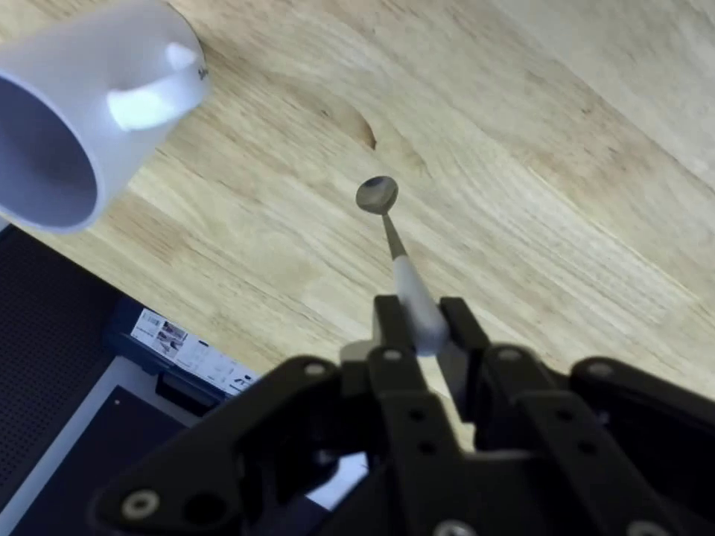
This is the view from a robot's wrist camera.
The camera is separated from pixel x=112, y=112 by 23.3 centimeters.
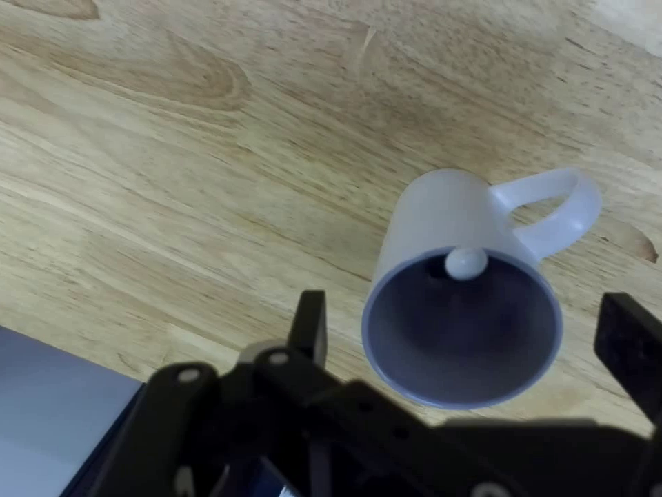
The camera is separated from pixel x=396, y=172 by 31.7 centimeters.
